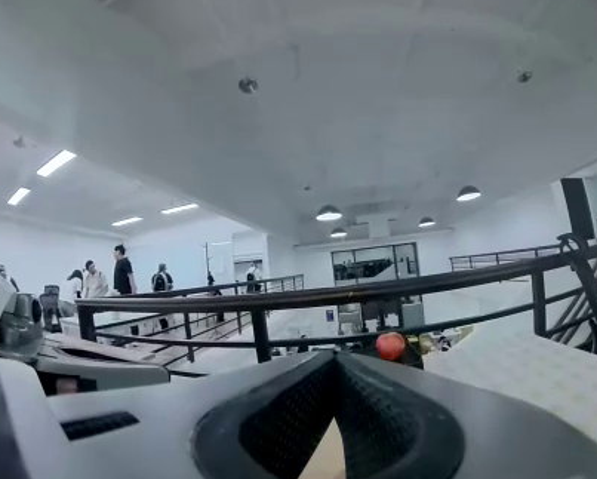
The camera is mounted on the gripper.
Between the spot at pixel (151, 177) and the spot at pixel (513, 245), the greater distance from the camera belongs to the spot at pixel (513, 245).
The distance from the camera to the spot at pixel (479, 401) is five centimetres.
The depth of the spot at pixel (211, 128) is three hundred ten centimetres.
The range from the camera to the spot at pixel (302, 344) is one hundred one centimetres.
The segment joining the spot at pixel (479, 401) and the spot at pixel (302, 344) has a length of one hundred five centimetres.
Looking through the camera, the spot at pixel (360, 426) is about eight centimetres away.
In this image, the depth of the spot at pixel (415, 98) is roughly two hundred seventy-six centimetres.
